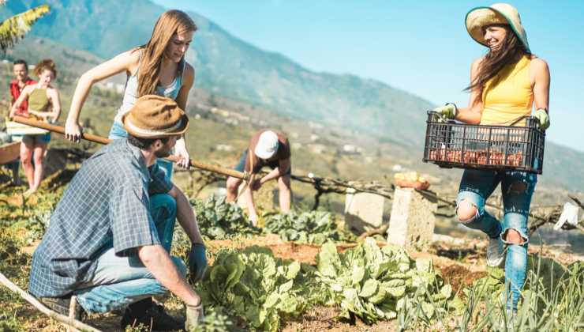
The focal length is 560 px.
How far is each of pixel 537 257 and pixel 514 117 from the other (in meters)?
2.27

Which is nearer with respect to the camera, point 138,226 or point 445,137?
point 138,226

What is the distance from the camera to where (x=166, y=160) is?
3898 mm

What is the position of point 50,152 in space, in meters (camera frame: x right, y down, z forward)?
(-4.31, -0.23, 9.92)

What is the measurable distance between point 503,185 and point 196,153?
37618 mm

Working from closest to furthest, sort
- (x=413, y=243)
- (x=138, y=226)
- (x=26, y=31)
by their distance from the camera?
(x=138, y=226) → (x=413, y=243) → (x=26, y=31)

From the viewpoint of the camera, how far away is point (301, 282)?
389 centimetres

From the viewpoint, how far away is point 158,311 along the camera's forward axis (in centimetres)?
306

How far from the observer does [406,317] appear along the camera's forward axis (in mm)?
2709

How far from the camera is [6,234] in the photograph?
205 inches

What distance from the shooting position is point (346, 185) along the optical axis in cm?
732

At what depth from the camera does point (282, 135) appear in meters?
6.86

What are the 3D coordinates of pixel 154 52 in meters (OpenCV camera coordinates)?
(-0.87, -0.71, 3.51)

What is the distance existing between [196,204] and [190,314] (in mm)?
3604

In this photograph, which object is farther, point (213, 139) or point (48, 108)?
point (213, 139)

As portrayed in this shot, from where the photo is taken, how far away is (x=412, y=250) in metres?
6.27

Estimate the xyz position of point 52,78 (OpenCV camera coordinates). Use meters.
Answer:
(-3.29, -1.20, 7.66)

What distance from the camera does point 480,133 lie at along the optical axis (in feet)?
10.9

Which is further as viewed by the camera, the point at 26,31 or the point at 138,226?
the point at 26,31

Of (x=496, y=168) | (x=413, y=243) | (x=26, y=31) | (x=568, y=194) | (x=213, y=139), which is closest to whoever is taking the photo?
(x=496, y=168)

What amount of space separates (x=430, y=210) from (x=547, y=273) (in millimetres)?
2375

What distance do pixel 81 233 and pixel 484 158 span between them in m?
2.27

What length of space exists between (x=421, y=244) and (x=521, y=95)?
3.40 metres
